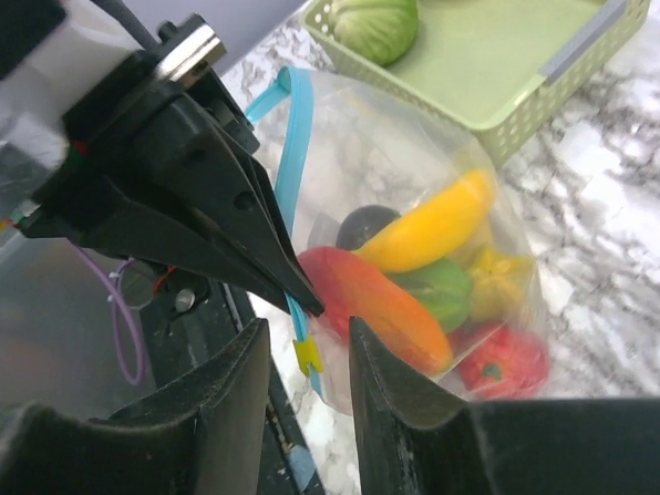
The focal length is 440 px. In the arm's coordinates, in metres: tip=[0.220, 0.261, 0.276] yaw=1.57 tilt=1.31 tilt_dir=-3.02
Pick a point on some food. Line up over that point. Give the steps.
Food: at (375, 28)
Spot straight below the gripper: (454, 403)
Offset right in the image ~ -0.019 m
Offset up in the image ~ 0.375 m
Image right, in the arm's axes = (cos(yaw), sin(yaw)) = (cos(1.57), sin(1.57)) = (0.001, 1.000)
Image up, in the arm's axes = (-sin(yaw), cos(yaw)) = (-1.000, 0.001)
Move = offset right * image right + offset up * image up = -0.019 * (0.001, 1.000) + 0.375 * (-1.000, 0.001) = (-0.375, -0.019) m
New position = tip + move = (0.220, 0.261) + (-0.375, -0.019) = (-0.155, 0.242) m
Length of the move = sqrt((-0.375)**2 + (-0.019)**2) = 0.375 m
Lined up already (within 0.02 m)? 0.375 >= 0.02, so no
